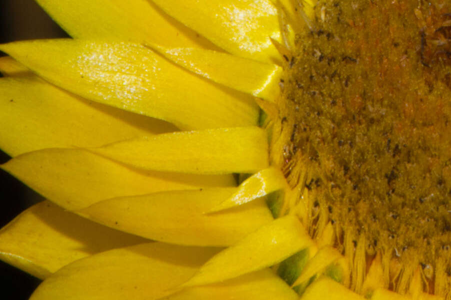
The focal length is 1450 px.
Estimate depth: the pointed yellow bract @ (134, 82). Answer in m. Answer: About 0.065 m
